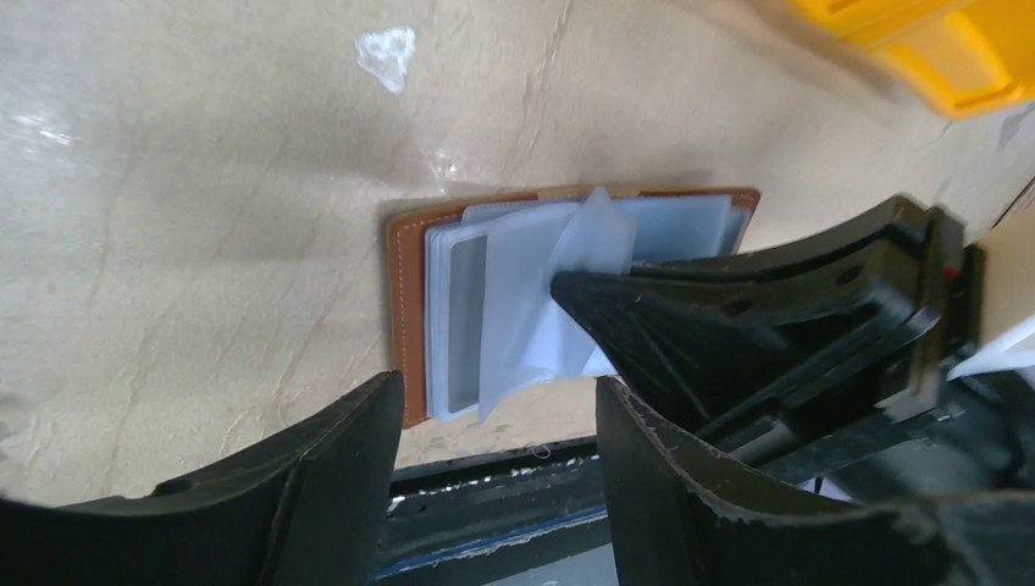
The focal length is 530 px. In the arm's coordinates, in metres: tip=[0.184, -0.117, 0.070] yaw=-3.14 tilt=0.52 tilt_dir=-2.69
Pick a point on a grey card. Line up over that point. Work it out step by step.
Grey card: pixel (468, 320)
Spot straight below the gripper: (430, 283)
Error right in the picture ≈ 0.013 m
Error up in the picture ≈ -0.021 m
Picture right, in the arm's axes = (cos(yaw), sin(yaw)) = (cos(-3.14), sin(-3.14)) = (-1.000, -0.002)
Picture up, in the arm's axes = (-sin(yaw), cos(yaw)) = (0.002, -1.000)
Move = error right × picture right + error up × picture up = 0.013 × (-1.000, -0.002) + (-0.021) × (0.002, -1.000) = (-0.013, 0.021) m
Goal = tip + move = (0.184, -0.117) + (-0.013, 0.021) = (0.171, -0.096) m
Length of the move = √((-0.013)² + 0.021²) = 0.025 m
Already lined up (within 0.02 m)? 0.025 ≥ 0.02, so no
